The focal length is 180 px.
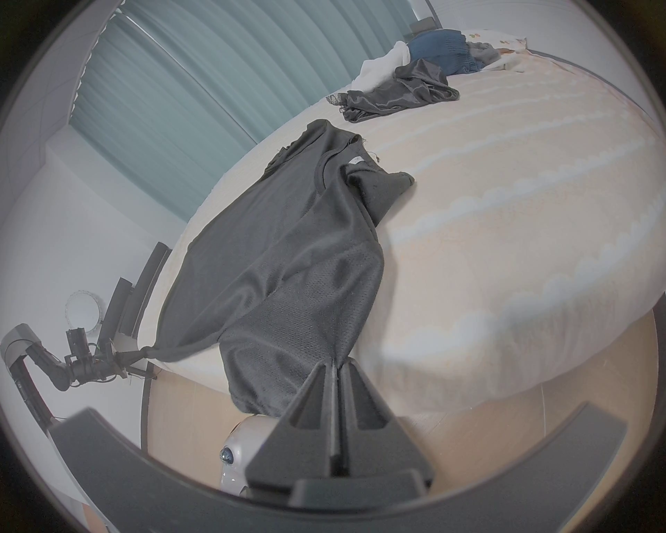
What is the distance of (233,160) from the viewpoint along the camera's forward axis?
1521 millimetres

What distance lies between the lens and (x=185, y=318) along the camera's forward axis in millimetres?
268

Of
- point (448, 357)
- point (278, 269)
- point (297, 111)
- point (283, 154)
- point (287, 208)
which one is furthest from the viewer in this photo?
point (297, 111)

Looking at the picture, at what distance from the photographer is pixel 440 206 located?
12.2 cm

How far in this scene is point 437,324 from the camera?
0.289ft

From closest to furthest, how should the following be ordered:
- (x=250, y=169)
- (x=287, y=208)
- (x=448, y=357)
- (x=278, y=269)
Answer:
1. (x=448, y=357)
2. (x=278, y=269)
3. (x=287, y=208)
4. (x=250, y=169)

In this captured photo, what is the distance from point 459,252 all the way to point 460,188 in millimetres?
61

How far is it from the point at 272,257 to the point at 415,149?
0.201 meters

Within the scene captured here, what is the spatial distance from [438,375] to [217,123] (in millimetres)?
2080

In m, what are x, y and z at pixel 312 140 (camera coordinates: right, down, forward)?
(-0.045, -0.273, 0.340)

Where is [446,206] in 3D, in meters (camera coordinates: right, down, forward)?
(0.085, -0.045, 0.118)

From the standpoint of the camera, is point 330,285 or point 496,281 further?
point 330,285

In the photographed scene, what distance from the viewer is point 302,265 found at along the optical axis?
0.500 feet

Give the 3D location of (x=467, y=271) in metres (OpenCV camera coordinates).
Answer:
(0.079, 0.003, 0.091)

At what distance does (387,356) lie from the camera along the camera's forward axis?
0.309 ft

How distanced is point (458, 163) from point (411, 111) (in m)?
0.188

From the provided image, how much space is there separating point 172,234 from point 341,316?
2851 millimetres

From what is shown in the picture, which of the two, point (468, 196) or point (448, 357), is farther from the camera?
point (468, 196)

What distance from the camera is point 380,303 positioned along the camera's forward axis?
0.364 ft

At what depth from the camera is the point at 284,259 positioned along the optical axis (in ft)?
0.583

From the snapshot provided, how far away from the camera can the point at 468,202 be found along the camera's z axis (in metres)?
0.110

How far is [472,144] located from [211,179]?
2.304 meters

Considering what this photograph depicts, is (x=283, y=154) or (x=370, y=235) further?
(x=283, y=154)
